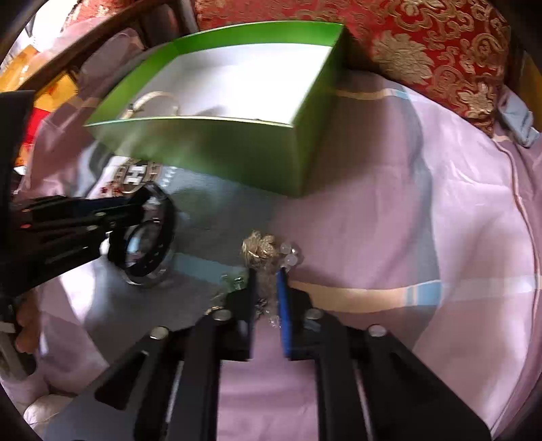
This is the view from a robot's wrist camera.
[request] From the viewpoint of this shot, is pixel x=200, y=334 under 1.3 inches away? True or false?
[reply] False.
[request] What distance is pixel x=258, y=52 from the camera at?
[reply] The camera is 8.8 inches from pixel x=258, y=52.
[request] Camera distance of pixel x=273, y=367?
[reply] About 4.2 inches.
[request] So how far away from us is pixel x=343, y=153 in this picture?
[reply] 6.2 inches.
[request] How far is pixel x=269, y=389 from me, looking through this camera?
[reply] Pixel x=269, y=389 sits about 3.9 inches away.
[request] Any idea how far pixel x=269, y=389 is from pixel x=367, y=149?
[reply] I get 7.6 inches.
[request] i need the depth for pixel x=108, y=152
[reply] The depth is 8.9 inches.
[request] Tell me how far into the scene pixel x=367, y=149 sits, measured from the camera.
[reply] 6.1 inches, roughly.
